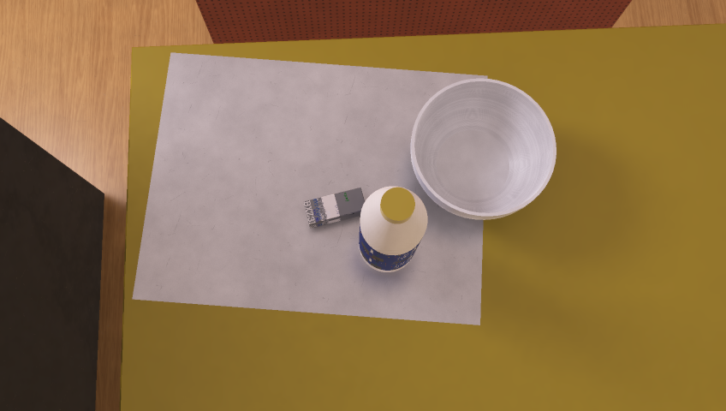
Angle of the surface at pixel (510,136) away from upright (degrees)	46
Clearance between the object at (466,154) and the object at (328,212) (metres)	0.064
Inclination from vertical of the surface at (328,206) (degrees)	90
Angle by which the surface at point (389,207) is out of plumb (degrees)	90
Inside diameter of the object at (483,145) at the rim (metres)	0.148
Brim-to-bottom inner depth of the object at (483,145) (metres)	0.066
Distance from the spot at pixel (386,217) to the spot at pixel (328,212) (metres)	0.176
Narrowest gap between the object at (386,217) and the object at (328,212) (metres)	0.010
